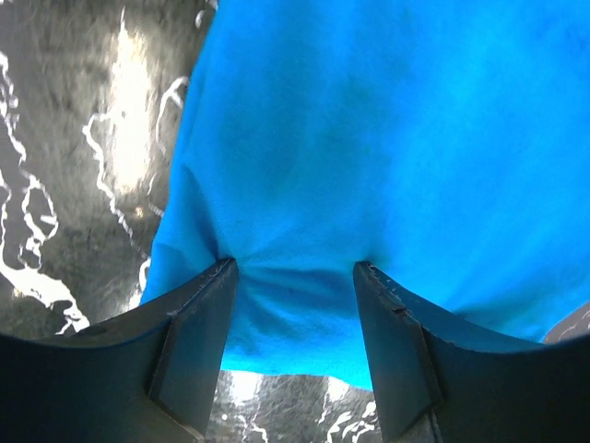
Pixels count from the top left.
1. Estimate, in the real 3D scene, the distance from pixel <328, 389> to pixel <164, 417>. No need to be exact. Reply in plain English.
I'd say 0.16 m.
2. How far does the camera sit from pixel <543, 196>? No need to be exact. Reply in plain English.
It's 0.15 m away.
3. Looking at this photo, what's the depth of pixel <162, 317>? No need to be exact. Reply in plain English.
Somewhere near 0.09 m.
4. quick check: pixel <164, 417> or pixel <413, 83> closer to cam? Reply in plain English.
Pixel <164, 417> is in front.
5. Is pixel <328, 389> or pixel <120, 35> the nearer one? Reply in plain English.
I'd say pixel <120, 35>.
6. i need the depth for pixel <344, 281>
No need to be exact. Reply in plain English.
It's roughly 0.15 m from the lens.
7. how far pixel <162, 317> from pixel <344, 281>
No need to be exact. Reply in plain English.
About 0.08 m.
